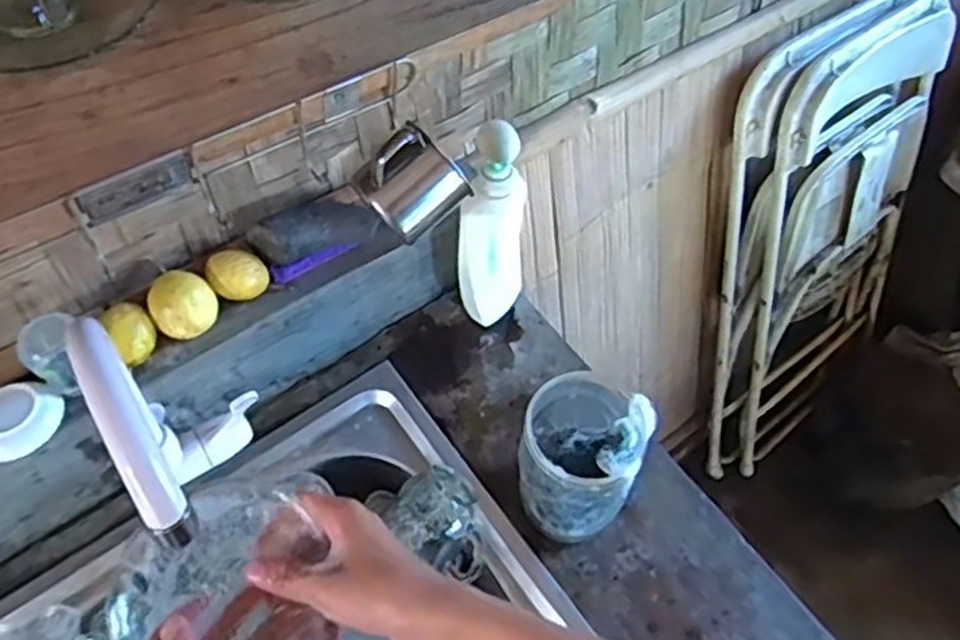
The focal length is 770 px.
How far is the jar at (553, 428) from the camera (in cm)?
67.9
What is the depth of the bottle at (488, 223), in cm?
77.0
